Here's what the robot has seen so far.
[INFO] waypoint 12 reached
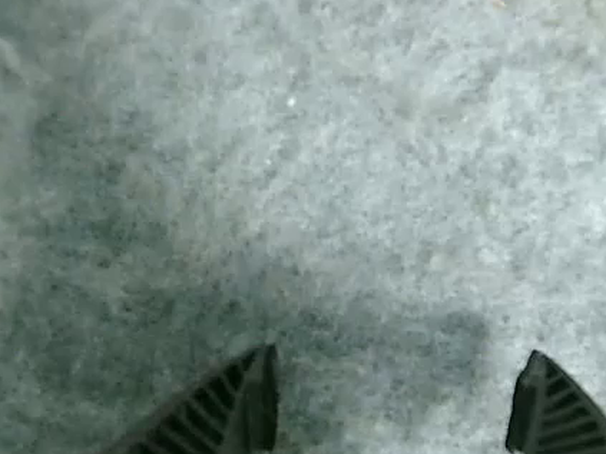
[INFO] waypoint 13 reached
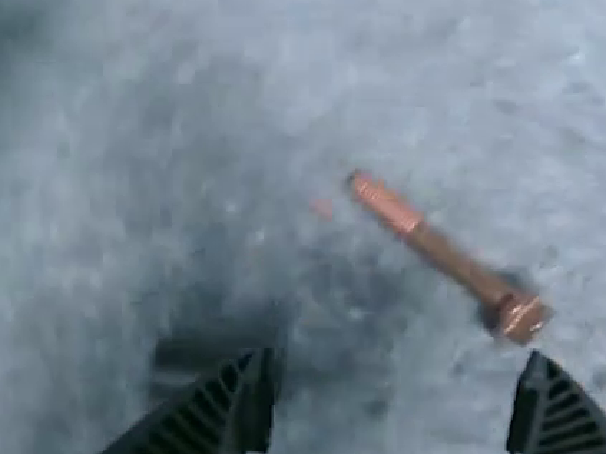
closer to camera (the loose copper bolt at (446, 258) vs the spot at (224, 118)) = the loose copper bolt at (446, 258)
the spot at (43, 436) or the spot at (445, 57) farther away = the spot at (445, 57)
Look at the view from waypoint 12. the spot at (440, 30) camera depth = 14 centimetres
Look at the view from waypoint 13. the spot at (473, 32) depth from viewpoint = 24 centimetres
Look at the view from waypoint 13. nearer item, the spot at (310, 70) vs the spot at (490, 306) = the spot at (490, 306)
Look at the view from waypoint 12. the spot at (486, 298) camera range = 13 centimetres
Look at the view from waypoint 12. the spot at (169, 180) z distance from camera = 14 centimetres
